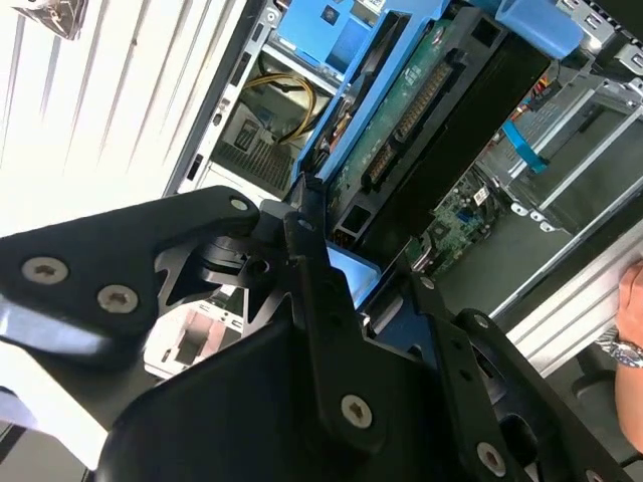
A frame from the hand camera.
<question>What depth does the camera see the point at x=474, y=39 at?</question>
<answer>104 millimeters</answer>
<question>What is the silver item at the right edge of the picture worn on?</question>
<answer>The silver watch is on a person's wrist.</answer>
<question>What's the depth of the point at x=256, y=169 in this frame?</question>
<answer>382 millimeters</answer>
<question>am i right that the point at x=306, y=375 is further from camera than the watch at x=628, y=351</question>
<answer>no</answer>
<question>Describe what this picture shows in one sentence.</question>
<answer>A black gripper reaches toward an open metal chassis with blue parts, green circuit boards and wires inside, while a person's arm shows at the right edge.</answer>
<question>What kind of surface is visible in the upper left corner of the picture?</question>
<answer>A white, ridged surface</answer>
